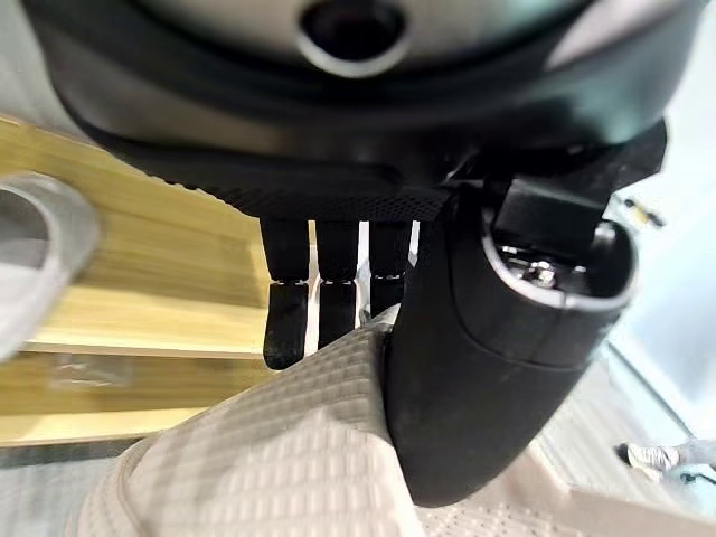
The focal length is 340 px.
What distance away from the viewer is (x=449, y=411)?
0.065 meters

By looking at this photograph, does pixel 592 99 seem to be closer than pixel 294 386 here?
Yes

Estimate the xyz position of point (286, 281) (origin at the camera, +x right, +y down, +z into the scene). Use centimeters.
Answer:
(-3.8, 0.0, 14.8)

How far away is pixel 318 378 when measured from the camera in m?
0.083

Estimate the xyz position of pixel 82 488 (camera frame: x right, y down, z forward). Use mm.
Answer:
(-398, 281, 456)

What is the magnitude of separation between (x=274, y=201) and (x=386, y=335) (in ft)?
0.146

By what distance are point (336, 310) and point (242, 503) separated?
82 mm

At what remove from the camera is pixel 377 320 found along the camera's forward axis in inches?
3.69

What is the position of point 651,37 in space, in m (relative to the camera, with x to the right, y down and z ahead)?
(0.033, -0.029, 0.040)

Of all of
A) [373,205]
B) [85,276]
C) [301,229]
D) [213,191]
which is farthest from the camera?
[85,276]

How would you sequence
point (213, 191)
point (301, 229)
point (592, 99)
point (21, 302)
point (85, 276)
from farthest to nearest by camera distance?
point (85, 276), point (21, 302), point (301, 229), point (213, 191), point (592, 99)

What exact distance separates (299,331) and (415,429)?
0.277 feet

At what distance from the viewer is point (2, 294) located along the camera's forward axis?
271 millimetres

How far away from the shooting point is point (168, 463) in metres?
0.089

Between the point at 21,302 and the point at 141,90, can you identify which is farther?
the point at 21,302

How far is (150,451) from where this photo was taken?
97 mm

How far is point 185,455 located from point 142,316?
32.3cm

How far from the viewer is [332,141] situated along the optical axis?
0.171 feet

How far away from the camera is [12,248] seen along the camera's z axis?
11.52 inches

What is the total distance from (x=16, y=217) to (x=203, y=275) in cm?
17.3

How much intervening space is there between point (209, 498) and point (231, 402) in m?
0.024

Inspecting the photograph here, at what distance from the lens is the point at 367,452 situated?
0.067 meters
